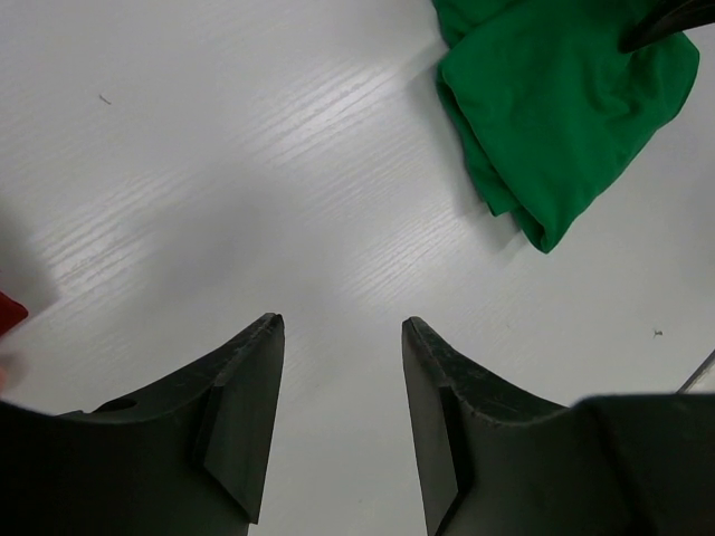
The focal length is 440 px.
- left or right for the green cloth at column 552, row 111
= right
- Determine the axial distance between the fingertips and the green cloth at column 552, row 111. (in millimetres) Number only.
= 181
